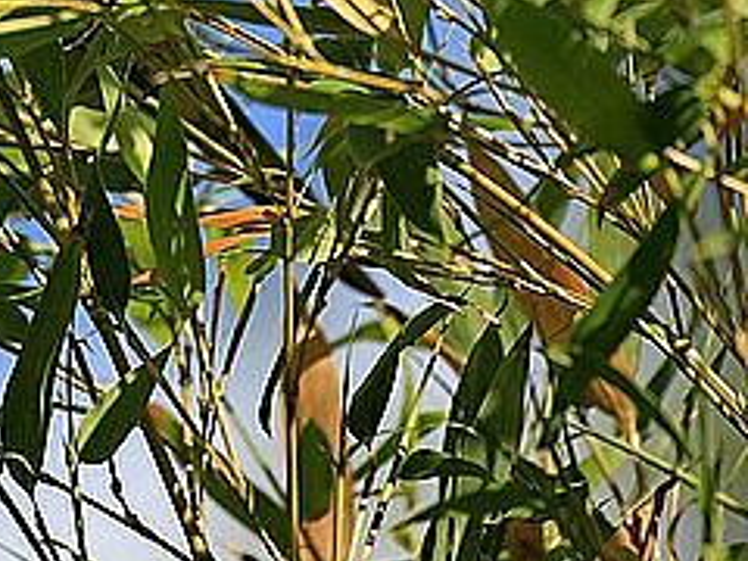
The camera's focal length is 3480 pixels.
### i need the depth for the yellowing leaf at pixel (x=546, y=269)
71.0 cm

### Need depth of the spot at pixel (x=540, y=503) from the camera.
70.3 cm

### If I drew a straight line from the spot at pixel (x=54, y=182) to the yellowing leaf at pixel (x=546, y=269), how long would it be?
11.9 cm

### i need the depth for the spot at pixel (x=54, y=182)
77.2 cm

